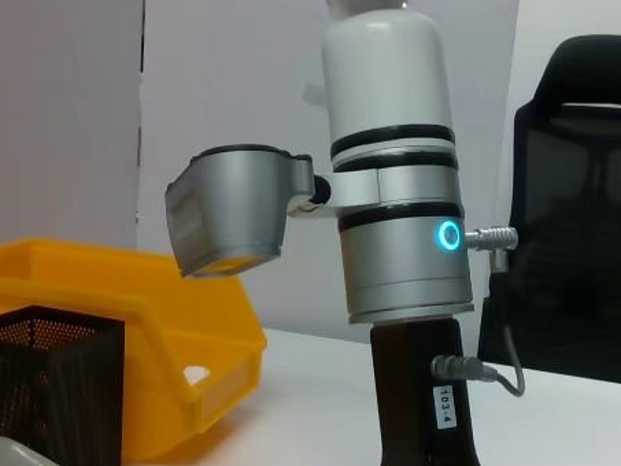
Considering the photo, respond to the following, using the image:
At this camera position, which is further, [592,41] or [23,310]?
[592,41]

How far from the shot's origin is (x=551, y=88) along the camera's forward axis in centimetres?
228.3

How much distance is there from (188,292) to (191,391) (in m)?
0.139

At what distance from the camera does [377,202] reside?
0.370m

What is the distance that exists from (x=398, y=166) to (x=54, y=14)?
0.515 meters

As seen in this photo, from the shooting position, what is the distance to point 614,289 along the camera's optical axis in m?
2.222

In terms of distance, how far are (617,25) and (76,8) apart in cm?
187.7

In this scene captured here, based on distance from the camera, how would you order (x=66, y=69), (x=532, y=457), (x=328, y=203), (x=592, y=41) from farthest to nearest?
1. (x=592, y=41)
2. (x=66, y=69)
3. (x=532, y=457)
4. (x=328, y=203)

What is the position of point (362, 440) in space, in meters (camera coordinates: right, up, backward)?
(0.040, -0.159, -0.632)

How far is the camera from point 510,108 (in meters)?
2.430

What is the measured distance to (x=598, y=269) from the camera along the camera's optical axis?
87.90 inches

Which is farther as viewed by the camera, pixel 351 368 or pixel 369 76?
pixel 351 368

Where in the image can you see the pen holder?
(33, 384)

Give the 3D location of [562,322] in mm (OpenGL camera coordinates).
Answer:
(675, -241, -2211)

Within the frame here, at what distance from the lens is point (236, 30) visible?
90.3cm

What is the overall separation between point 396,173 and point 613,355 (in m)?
1.779

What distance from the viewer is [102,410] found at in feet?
1.665

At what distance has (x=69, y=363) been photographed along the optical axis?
47.5cm
